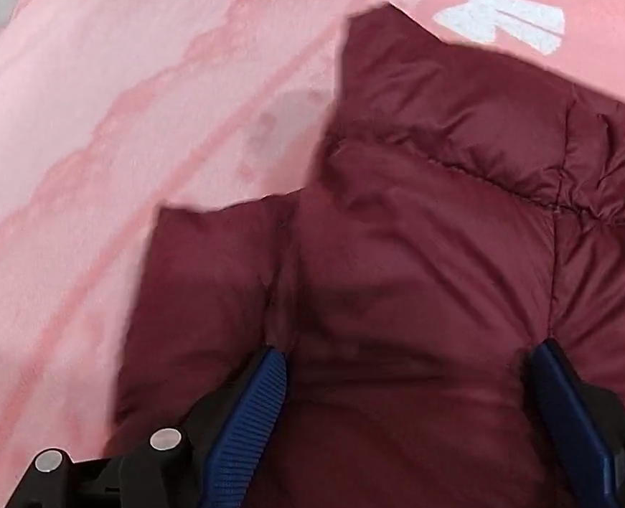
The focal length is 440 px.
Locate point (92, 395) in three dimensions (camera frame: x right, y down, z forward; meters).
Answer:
(-0.072, 0.045, 0.124)

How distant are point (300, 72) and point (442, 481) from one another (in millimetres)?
202

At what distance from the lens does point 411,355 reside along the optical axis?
0.104 meters

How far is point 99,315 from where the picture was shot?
140 millimetres

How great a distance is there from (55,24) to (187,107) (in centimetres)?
16.9

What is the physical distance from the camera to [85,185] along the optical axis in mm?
176

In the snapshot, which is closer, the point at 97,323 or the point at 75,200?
the point at 97,323

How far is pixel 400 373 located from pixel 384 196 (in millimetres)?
47

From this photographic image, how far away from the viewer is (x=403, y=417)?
97mm

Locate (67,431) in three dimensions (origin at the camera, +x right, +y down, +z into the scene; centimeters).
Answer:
(-8.0, 5.5, 11.6)

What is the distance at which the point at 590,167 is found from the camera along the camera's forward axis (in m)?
0.122

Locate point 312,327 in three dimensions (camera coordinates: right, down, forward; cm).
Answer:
(0.0, 1.9, 11.6)

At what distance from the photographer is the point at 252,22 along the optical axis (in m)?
0.248

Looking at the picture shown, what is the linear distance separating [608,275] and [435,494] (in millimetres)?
77

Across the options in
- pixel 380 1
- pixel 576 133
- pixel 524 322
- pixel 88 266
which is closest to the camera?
pixel 524 322

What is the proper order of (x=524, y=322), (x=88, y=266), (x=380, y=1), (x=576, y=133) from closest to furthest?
(x=524, y=322)
(x=576, y=133)
(x=88, y=266)
(x=380, y=1)

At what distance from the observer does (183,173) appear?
6.94 inches

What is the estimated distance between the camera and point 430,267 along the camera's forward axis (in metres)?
0.110

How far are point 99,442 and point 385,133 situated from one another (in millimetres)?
129

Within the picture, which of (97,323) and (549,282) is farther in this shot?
(97,323)

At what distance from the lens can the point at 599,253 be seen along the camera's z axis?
0.109 m

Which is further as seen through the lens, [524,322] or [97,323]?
[97,323]

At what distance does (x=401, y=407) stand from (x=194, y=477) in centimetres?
5.2
